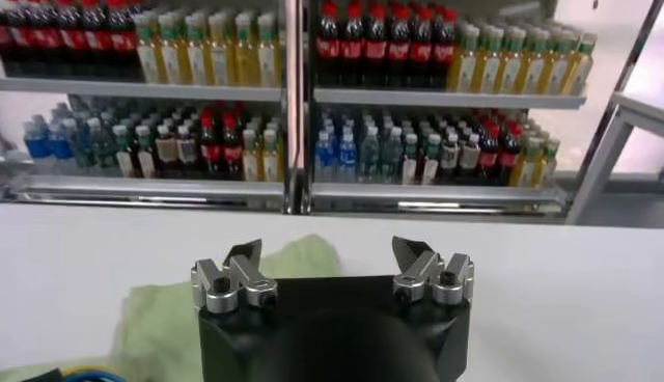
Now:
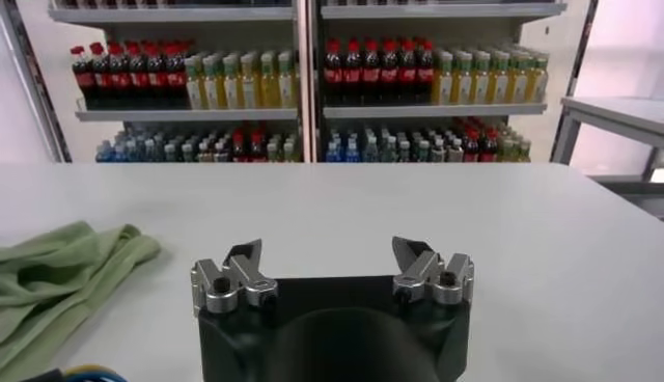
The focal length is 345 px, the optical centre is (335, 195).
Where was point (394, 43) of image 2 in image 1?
[406, 10]
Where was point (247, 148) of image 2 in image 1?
[218, 135]
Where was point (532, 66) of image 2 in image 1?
[574, 50]
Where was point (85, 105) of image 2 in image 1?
[3, 70]
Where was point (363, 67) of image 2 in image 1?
[366, 40]
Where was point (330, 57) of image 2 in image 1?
[325, 24]
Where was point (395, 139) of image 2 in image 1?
[401, 131]
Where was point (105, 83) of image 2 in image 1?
[26, 42]
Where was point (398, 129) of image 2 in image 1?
[403, 116]
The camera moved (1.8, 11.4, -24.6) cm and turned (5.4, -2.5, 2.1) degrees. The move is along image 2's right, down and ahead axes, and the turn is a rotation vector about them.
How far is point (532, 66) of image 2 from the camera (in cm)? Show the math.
Match in image 1: (574, 50)
Lens distortion: small
Corrected for the turn = (574, 50) rotated by (-5.4, 2.5, -2.1) degrees = (583, 74)
Parallax in x = 583 - 532 = 51 px
Pixels from centre = 583 - 335 = 248 px
Depth = (focal length * move right - pixels from centre * move ahead) / parallax = (345 * 1.8 - 248 * (-24.6)) / 51 = (621 - (-6100.8)) / 51 = 6721.8 / 51 = 131.8 cm
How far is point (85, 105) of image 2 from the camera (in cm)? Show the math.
Match in image 1: (3, 70)
Lens distortion: small
Corrected for the turn = (3, 70) rotated by (-5.4, 2.5, -2.1) degrees = (36, 121)
Parallax in x = 36 - 85 = -49 px
Pixels from centre = 36 - 335 = -299 px
Depth = (focal length * move right - pixels from centre * move ahead) / parallax = (345 * 1.8 - (-299) * (-24.6)) / (-49) = (621 - 7355.4) / (-49) = -6734.4 / (-49) = 137.4 cm
